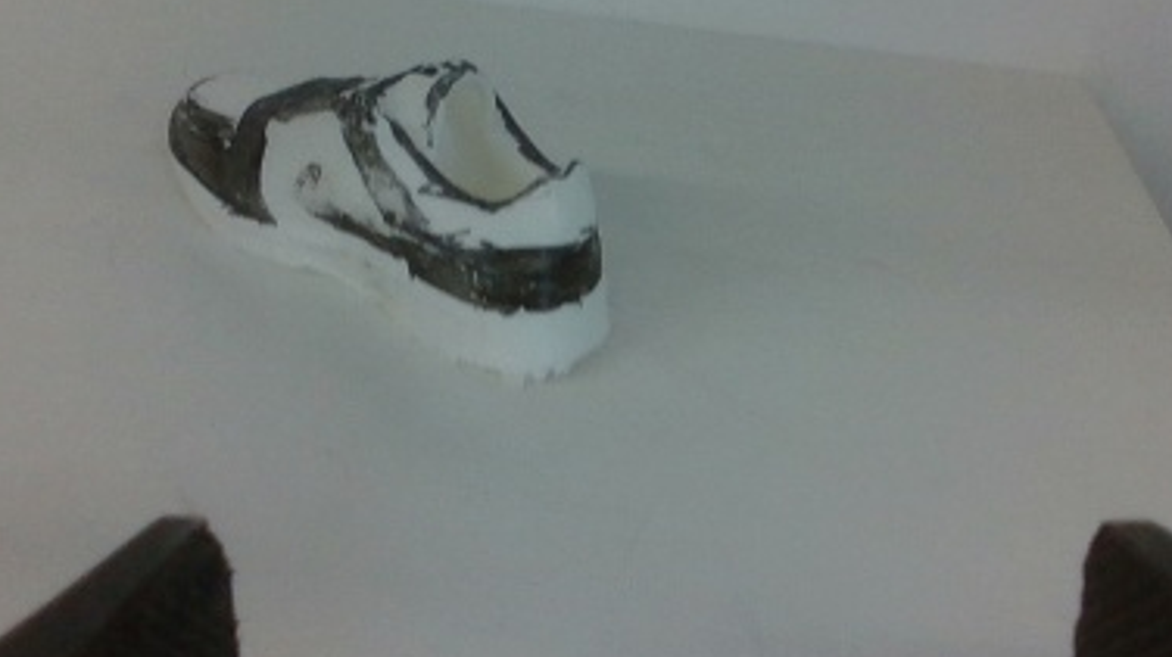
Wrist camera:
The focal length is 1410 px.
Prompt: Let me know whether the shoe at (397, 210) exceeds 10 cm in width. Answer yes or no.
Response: no

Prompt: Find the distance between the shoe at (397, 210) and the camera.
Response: 385 mm

